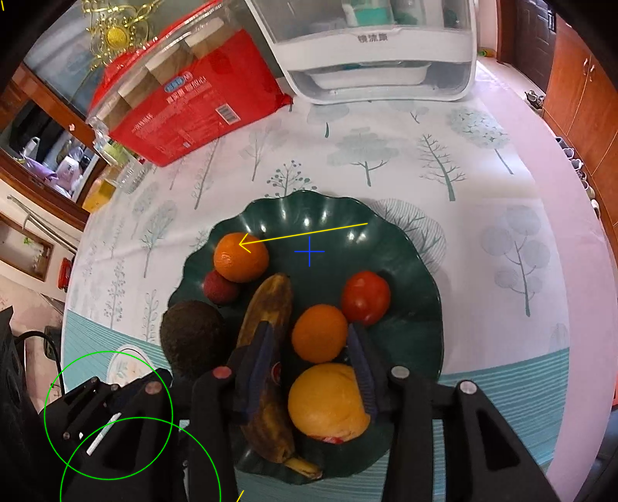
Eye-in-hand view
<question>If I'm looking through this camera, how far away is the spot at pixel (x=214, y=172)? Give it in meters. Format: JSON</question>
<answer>{"estimate_m": 0.302}</answer>
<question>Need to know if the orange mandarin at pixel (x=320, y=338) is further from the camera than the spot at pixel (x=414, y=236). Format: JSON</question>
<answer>{"estimate": false}</answer>
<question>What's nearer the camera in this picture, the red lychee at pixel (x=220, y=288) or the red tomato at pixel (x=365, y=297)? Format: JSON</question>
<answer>{"estimate": "red tomato"}</answer>
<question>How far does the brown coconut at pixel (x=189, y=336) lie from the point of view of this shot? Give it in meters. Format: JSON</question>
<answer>{"estimate_m": 0.155}</answer>
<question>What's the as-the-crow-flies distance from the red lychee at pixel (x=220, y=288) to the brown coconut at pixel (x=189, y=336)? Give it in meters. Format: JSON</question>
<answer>{"estimate_m": 0.050}</answer>
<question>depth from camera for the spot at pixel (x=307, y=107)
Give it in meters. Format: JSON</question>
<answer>{"estimate_m": 0.291}</answer>
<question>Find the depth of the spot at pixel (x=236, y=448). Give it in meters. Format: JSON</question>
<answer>{"estimate_m": 0.144}</answer>
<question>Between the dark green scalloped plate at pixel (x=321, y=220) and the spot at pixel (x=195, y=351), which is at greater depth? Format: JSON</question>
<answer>{"estimate": "dark green scalloped plate at pixel (x=321, y=220)"}</answer>
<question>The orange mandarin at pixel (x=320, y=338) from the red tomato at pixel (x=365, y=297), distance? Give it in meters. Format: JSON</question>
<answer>{"estimate_m": 0.039}</answer>
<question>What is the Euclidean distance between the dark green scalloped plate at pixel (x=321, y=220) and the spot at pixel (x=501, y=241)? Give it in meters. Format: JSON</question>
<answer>{"estimate_m": 0.162}</answer>
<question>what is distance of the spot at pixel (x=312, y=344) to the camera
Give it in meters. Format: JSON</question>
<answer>{"estimate_m": 0.141}</answer>
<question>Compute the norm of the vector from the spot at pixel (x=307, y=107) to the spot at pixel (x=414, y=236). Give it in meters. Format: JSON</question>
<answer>{"estimate_m": 0.252}</answer>
